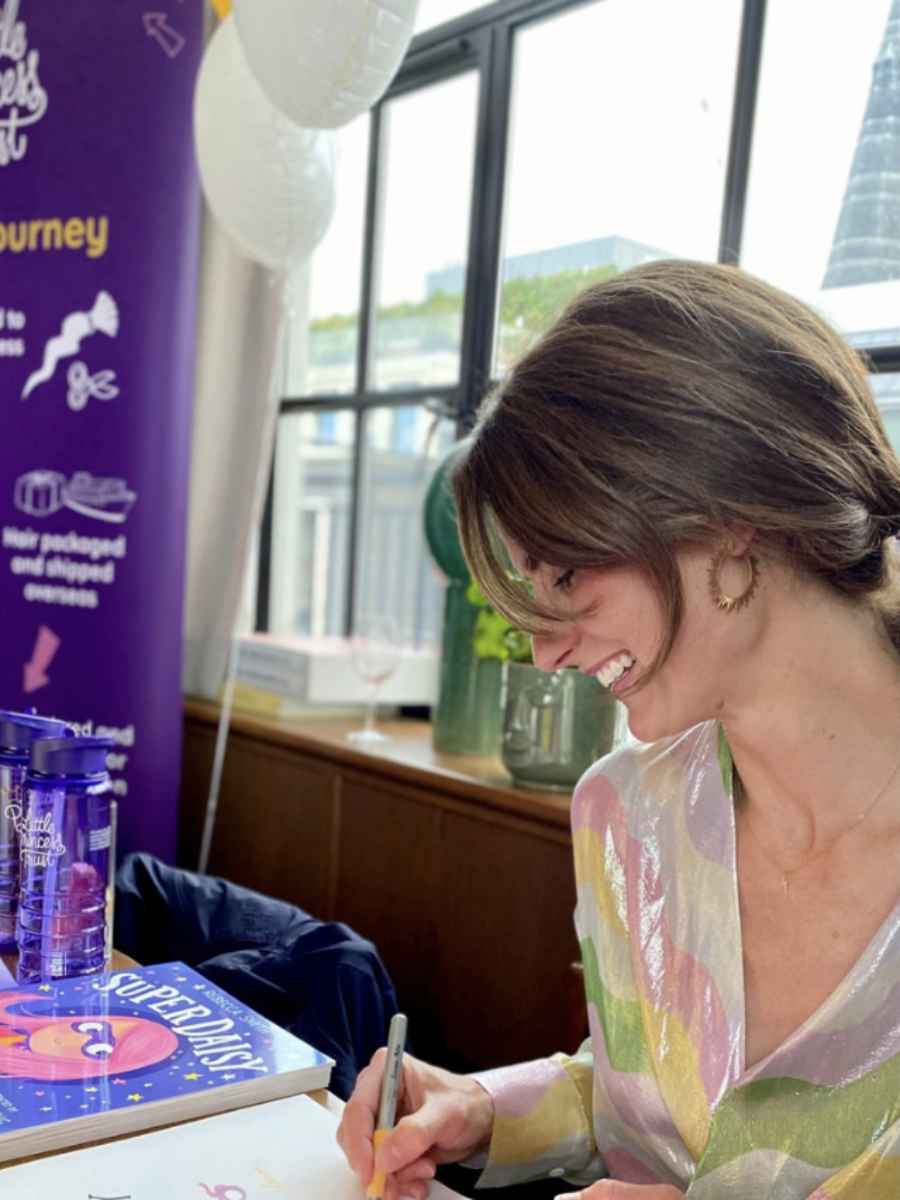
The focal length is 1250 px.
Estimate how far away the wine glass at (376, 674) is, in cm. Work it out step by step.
Opposite edges: (388, 618), (372, 744)
True size ~ 26.4 cm
Size in pixels = sqrt((388 - 372)**2 + (744 - 618)**2) = 127 px
Distance from the camera = focal length * true size / size in pixels = 1250 * 26.4 / 127 = 259.8 cm
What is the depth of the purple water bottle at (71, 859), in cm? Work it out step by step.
Opposite edges: (68, 738), (62, 979)
True size ~ 23.5 cm
Size in pixels = sqrt((68 - 62)**2 + (979 - 738)**2) = 241 px
Distance from the camera = focal length * true size / size in pixels = 1250 * 23.5 / 241 = 121.9 cm
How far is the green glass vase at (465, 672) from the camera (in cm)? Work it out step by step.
Opposite edges: (470, 583), (459, 756)
True size ~ 32.8 cm
Size in pixels = sqrt((470 - 459)**2 + (756 - 583)**2) = 173 px
Distance from the camera = focal length * true size / size in pixels = 1250 * 32.8 / 173 = 237.0 cm
